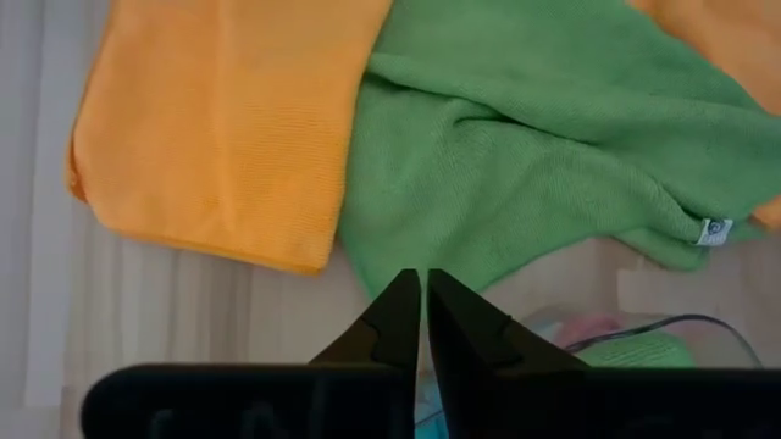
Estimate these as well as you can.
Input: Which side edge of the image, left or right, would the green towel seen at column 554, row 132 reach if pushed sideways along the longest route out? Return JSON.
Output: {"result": "left"}
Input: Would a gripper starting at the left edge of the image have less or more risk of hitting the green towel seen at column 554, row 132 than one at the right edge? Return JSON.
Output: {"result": "less"}
